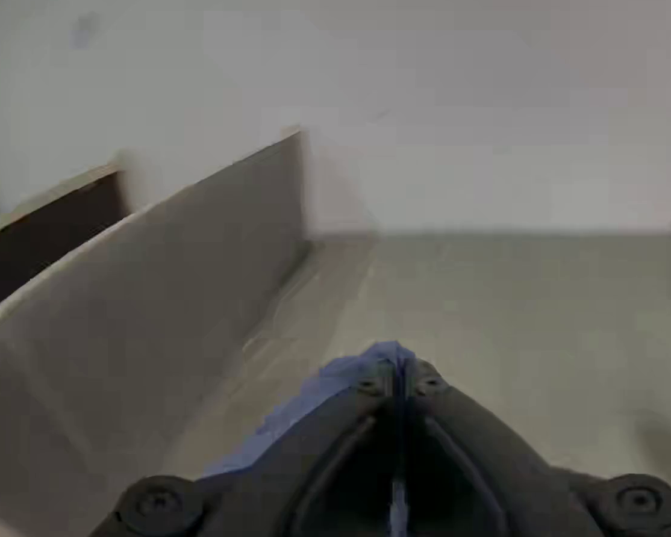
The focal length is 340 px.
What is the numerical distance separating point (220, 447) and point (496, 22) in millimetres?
1208

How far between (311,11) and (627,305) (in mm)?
1221

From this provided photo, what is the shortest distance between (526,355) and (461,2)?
37.17 inches

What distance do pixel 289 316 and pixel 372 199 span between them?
1.657ft

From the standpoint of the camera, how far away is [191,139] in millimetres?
1167

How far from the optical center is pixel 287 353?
0.724m

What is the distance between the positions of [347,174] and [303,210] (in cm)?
18.7

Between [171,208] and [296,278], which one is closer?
[171,208]

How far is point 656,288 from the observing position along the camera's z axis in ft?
2.122

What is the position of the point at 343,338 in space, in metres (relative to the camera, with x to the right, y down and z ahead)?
(0.014, 0.154, 0.746)

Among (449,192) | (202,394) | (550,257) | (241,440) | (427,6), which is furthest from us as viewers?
(449,192)

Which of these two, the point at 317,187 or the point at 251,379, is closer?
the point at 251,379

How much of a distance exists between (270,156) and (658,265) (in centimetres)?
120.8

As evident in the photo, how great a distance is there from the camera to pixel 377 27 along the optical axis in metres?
0.825

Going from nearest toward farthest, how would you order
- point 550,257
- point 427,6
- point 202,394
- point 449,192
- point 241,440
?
1. point 241,440
2. point 202,394
3. point 427,6
4. point 550,257
5. point 449,192

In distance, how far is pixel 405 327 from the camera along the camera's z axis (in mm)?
742

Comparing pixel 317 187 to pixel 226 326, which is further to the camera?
pixel 317 187

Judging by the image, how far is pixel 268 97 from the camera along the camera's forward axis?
1.020 meters

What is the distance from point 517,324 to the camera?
2.235 ft

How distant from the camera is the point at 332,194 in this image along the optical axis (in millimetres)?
1144

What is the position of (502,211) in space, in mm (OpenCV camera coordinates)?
(541, -182, 1014)

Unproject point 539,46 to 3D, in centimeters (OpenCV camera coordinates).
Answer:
(57.0, -63.8, 71.7)

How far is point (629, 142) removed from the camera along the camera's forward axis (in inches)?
30.10
